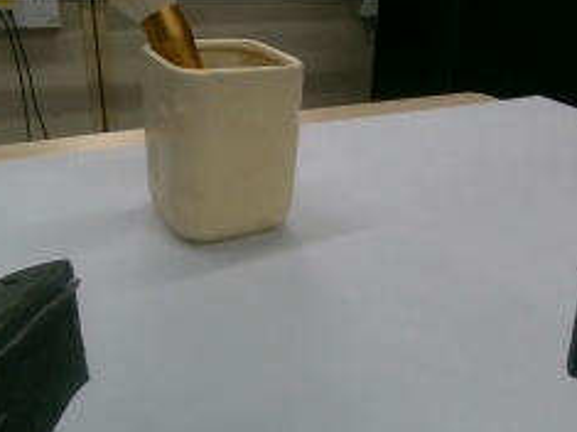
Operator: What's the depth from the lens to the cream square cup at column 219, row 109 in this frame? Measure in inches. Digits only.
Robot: 11.5
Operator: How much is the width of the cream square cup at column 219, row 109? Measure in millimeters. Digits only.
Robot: 94
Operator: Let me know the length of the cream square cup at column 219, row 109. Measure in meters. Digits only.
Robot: 0.133
